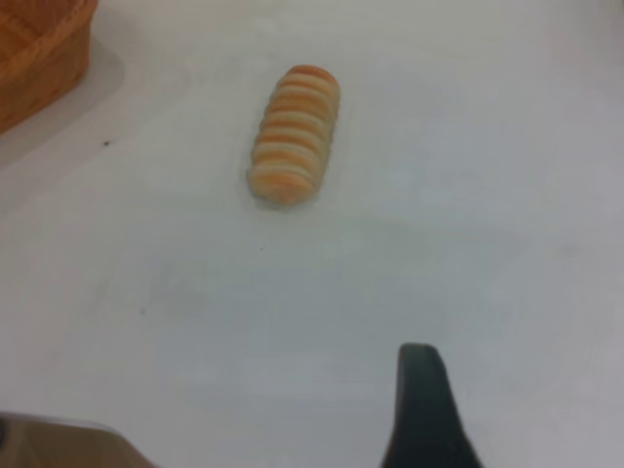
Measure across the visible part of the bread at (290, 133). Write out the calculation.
True span ~ 6.4 cm
Endpoints: (260, 126), (331, 144)
Span in pixels = sqrt((331 - 260)**2 + (144 - 126)**2) = 73 px
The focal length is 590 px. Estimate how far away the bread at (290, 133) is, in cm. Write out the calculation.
Depth = focal length * true span / span in pixels = 590 * 6.4 / 73 = 51.7 cm
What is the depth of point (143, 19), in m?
0.628
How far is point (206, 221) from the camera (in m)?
0.497
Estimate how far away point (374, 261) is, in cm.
47.9
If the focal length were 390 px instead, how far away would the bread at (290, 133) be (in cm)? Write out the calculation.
Depth = focal length * true span / span in pixels = 390 * 6.4 / 73 = 34.2 cm
